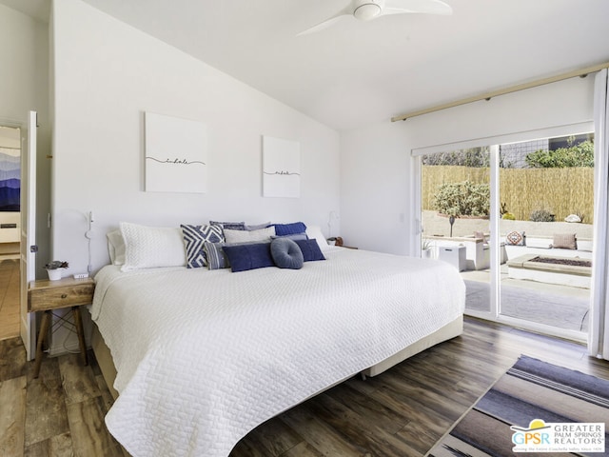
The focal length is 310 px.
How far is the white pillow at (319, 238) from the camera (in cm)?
375.0
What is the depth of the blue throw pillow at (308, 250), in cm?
297.7
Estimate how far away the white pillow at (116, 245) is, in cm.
281.8
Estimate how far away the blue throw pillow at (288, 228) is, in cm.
349.2
